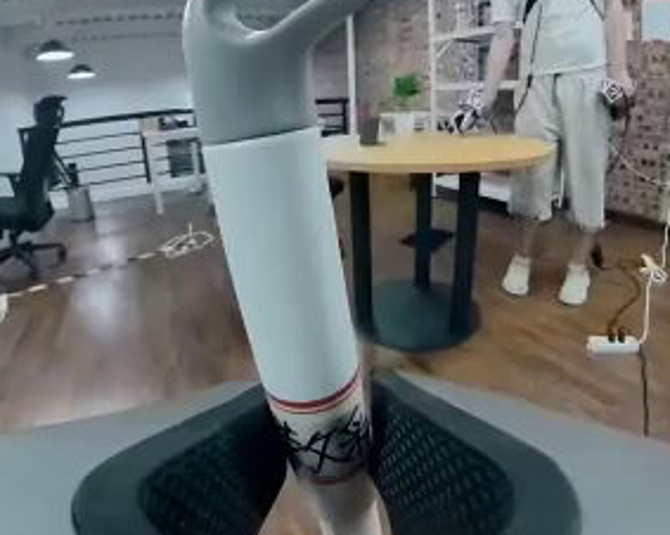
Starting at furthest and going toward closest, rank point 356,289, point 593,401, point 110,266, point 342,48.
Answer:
point 342,48 → point 110,266 → point 356,289 → point 593,401

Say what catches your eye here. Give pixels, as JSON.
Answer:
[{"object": "white brush handle", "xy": [278, 178]}]

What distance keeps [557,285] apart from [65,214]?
6.42 meters

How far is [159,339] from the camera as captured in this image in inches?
85.22

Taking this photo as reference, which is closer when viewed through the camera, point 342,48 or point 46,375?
point 46,375

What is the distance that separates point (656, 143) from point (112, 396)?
16.205 feet

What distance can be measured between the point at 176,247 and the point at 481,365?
3021 mm

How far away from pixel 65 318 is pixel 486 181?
4641 mm

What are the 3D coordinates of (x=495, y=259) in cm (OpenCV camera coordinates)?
(138.6, -3.6, 297.2)

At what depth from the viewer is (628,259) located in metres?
2.68

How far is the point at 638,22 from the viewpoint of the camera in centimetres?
241.9

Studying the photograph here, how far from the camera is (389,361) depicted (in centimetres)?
196.0

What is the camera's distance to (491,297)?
2.44 metres

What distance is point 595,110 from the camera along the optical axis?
1.72 meters

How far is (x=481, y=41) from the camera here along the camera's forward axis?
3855mm

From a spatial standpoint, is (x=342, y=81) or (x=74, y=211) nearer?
(x=74, y=211)

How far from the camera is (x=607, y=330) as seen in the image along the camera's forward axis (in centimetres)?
195.4

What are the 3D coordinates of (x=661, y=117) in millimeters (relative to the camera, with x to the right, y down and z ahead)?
(3334, -1329, 2648)
